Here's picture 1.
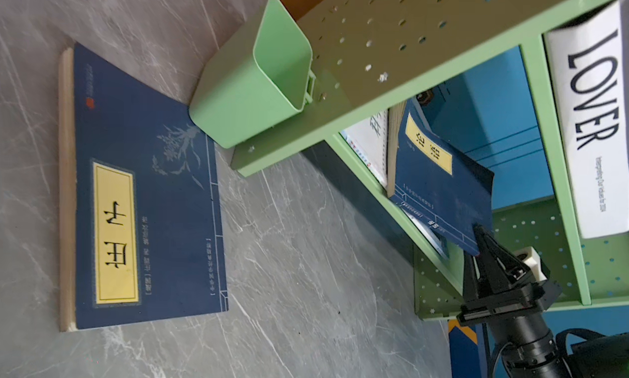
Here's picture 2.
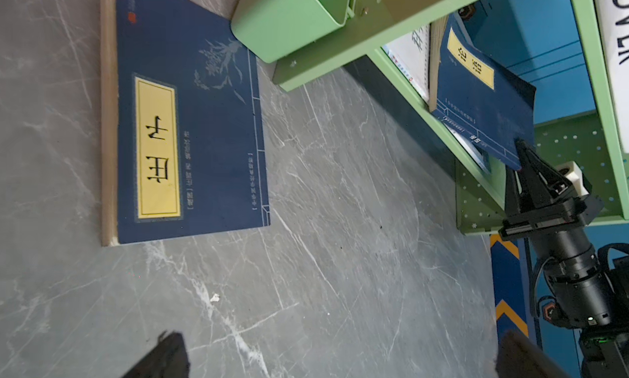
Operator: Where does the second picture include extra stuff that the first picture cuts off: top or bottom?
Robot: bottom
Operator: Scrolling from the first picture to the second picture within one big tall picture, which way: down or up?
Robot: down
